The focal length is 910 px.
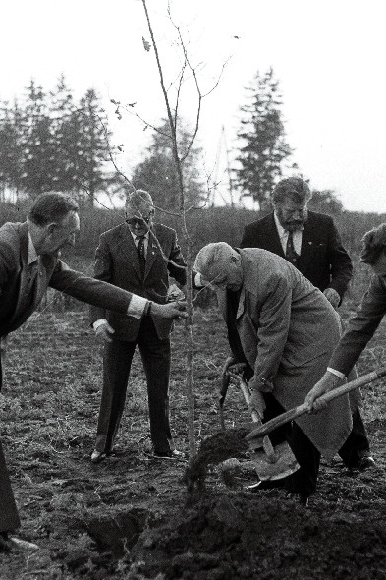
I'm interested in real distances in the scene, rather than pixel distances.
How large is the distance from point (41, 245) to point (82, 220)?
21087 millimetres

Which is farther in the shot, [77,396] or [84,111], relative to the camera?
[77,396]

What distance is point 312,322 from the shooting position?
207 inches

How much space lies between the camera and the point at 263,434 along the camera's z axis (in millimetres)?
5018

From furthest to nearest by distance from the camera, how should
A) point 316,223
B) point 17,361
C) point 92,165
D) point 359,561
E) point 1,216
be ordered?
point 92,165, point 1,216, point 17,361, point 316,223, point 359,561

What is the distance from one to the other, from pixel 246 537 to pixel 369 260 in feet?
4.72

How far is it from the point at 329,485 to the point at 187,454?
129 cm

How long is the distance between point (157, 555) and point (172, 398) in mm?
4748

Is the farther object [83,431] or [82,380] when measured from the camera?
[82,380]

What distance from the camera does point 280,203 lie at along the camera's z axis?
235 inches

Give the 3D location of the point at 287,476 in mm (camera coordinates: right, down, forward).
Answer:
(546, 1079, 5286)

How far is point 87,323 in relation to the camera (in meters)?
15.5

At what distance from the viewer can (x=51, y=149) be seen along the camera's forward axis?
47550 mm

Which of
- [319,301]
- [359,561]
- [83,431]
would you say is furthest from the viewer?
[83,431]

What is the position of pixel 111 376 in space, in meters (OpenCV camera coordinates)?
(-0.60, 0.64, 6.70)

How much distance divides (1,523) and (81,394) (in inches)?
183

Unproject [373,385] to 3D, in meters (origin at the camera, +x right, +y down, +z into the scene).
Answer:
(1.89, 1.00, 9.54)

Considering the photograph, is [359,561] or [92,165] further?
[92,165]

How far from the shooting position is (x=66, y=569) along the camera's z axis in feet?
13.5

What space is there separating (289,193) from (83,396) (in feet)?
13.1

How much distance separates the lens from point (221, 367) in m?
10.8

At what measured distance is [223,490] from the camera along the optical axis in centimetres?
534

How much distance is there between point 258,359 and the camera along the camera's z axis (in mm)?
5093
